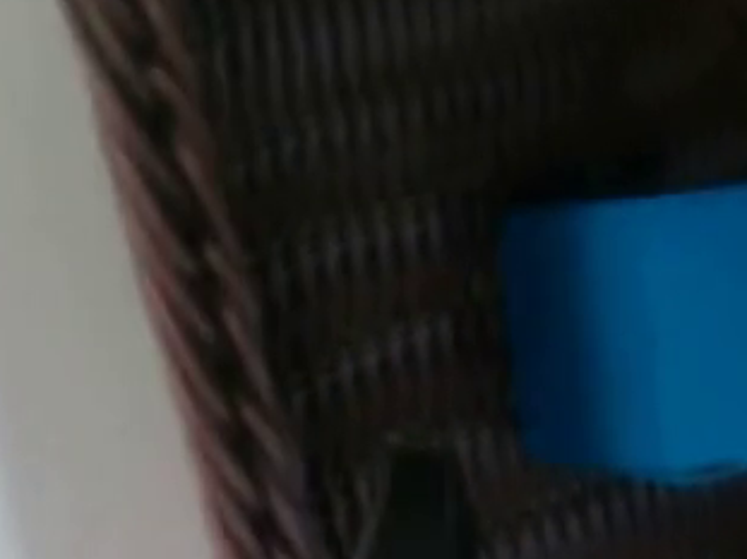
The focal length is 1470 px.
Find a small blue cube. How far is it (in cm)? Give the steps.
Position in the image: (690, 332)
Edge pixels: (678, 195), (709, 479)
Size in pixels = sqrt((709 - 678)**2 + (479 - 195)**2) = 286 px
Actual size ~ 5.1 cm
Distance from the camera = focal length * actual size / size in pixels = 1470 * 5.1 / 286 = 26.2 cm
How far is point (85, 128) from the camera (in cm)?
29.7
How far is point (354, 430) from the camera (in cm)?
29.9
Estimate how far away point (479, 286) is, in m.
0.311
